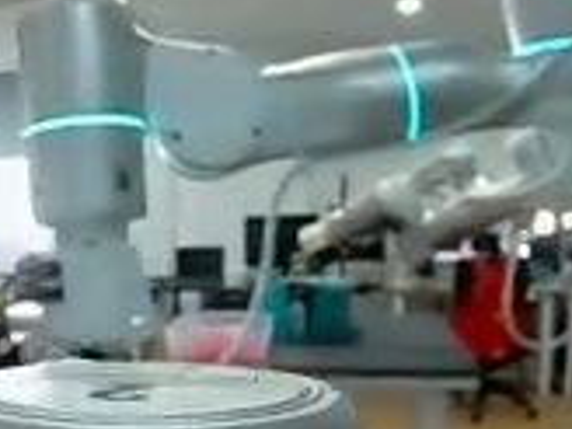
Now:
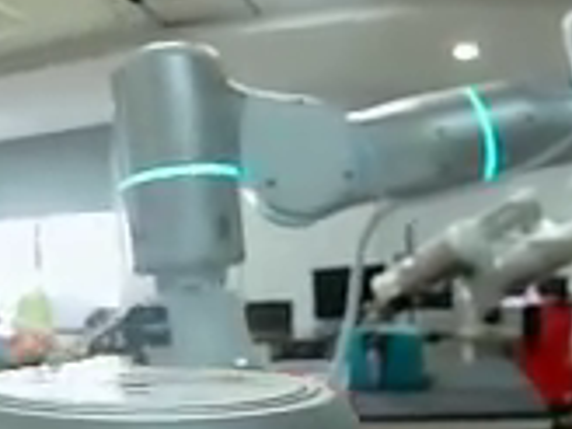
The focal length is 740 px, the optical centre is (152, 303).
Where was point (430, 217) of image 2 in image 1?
[361, 171]
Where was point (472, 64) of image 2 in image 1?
[414, 18]
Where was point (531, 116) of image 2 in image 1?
[459, 79]
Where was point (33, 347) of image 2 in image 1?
out of view
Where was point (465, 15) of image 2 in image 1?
out of view
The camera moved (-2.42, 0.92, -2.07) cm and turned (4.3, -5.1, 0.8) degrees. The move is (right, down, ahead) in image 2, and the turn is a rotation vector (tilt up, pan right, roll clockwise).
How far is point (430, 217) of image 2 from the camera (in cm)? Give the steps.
Same point in image 1: (361, 171)
Lens distortion: too large to triangulate
Depth ~ 450.6 cm
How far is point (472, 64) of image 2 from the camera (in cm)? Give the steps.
Same point in image 1: (414, 18)
Lens distortion: too large to triangulate
Depth ~ 437.6 cm
